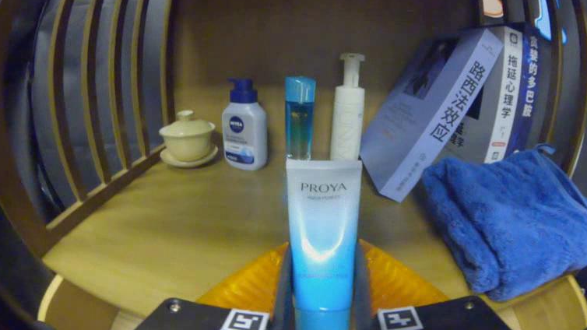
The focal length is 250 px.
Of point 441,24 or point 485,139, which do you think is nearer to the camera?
point 485,139

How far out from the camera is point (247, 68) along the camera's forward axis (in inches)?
14.81

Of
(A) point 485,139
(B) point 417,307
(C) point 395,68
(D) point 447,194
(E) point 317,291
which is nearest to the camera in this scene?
(B) point 417,307

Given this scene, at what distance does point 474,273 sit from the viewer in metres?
0.134

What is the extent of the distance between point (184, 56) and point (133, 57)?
0.386ft

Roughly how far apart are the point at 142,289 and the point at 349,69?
0.360 metres

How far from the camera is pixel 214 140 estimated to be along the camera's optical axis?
0.427 meters

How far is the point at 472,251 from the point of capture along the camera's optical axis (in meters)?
0.140

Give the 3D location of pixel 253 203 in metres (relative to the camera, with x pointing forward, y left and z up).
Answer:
(0.274, 0.044, -0.048)

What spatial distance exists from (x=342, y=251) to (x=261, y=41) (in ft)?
1.202

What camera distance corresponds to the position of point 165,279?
16.0 cm

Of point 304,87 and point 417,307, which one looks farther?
point 304,87

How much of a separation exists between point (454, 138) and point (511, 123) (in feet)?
0.315

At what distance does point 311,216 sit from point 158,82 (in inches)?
14.88

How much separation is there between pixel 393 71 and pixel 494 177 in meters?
0.261

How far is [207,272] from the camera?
0.570 ft

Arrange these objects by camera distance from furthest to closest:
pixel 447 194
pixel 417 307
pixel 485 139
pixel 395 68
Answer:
pixel 395 68
pixel 485 139
pixel 447 194
pixel 417 307

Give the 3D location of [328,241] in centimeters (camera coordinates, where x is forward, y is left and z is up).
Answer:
(12.3, -1.7, -4.5)

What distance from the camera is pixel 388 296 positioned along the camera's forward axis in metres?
0.083

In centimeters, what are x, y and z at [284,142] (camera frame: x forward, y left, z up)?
(41.8, 1.5, 4.2)

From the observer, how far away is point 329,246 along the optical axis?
0.400 ft

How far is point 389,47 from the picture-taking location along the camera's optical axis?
0.345 m

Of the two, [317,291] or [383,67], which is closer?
[317,291]
